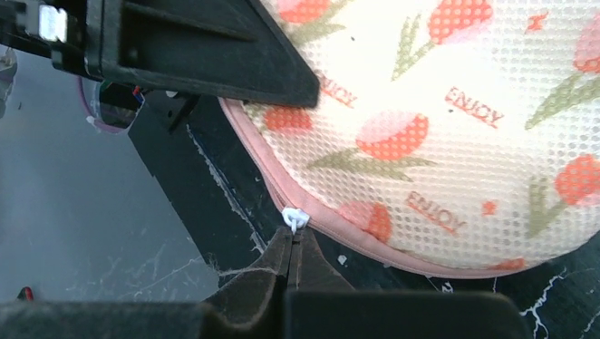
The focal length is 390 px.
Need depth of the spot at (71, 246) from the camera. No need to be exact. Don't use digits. Forty-four centimetres
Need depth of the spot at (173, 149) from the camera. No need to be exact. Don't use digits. Thirty-five centimetres
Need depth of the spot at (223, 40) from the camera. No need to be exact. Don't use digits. Sixteen centimetres
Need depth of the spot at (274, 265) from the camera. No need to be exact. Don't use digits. Ten centimetres
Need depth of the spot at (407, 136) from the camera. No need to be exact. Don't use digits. Fifteen centimetres
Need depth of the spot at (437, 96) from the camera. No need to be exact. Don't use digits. Fifteen centimetres
